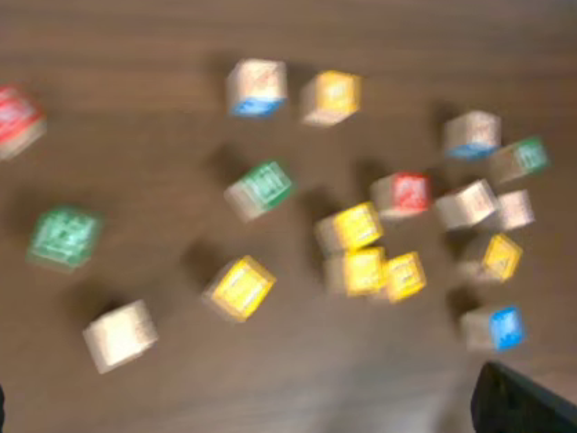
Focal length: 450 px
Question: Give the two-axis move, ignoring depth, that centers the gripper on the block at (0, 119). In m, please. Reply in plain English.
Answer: The end effector points straight at the block at (0, 119) after shifting 0.143 m to the left and 0.016 m up.

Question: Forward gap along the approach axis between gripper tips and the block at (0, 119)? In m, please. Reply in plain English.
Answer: Measured along the approach axis, the fingertips are short of the block at (0, 119) by 0.218 m.

